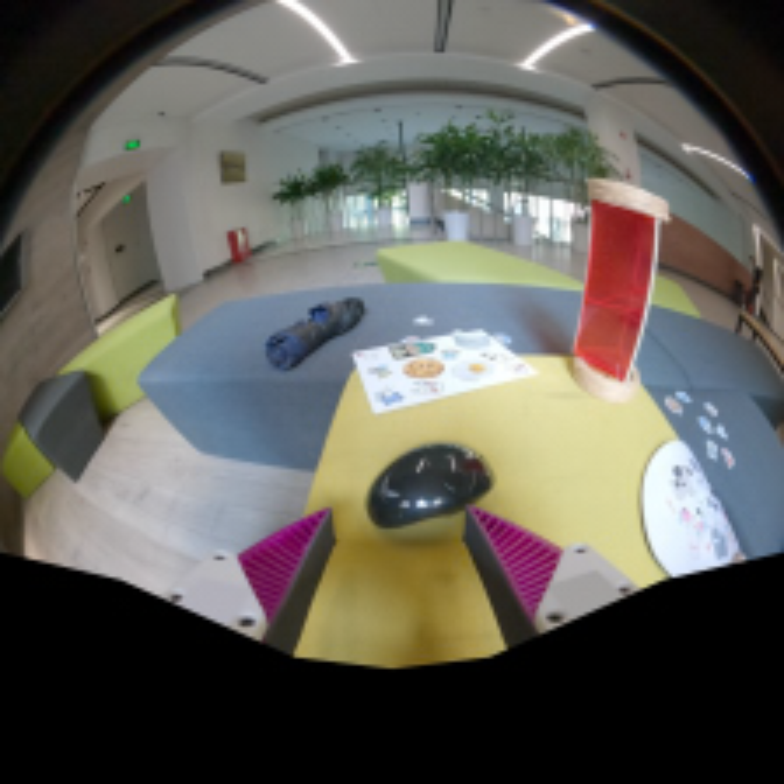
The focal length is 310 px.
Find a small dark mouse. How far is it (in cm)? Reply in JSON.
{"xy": [432, 481], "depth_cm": 21.2}
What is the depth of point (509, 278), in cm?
84.5
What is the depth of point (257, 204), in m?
4.616
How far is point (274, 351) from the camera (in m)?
0.492
